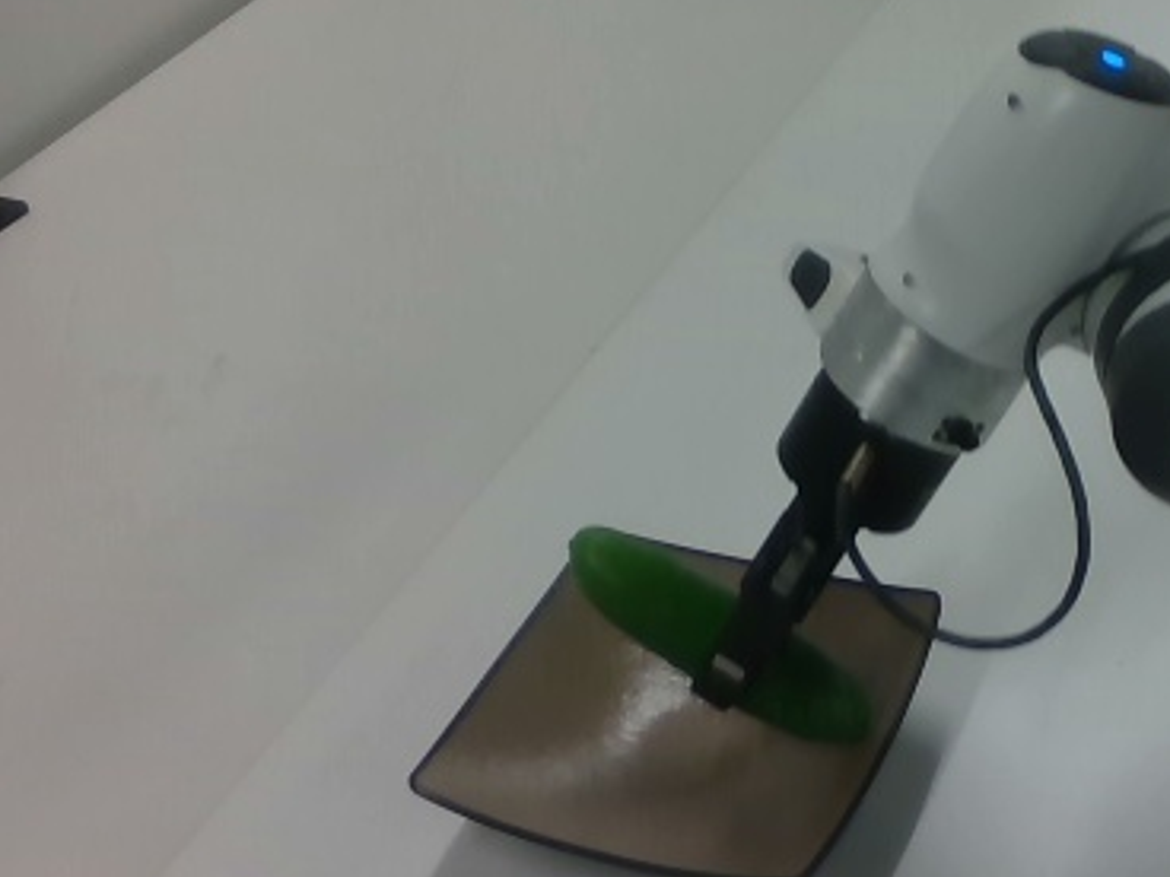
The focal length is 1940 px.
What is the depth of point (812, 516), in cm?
86.1
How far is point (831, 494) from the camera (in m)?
0.85
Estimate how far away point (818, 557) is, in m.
0.86
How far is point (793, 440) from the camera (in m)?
0.86
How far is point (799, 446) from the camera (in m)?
0.86
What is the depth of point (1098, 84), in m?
0.77
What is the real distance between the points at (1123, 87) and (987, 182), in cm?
6.6
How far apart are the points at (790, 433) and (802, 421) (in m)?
0.01
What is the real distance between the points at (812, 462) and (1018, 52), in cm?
20.0
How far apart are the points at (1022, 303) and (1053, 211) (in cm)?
4.5
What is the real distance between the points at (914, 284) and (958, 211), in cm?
3.9
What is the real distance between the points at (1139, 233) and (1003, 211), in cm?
6.9
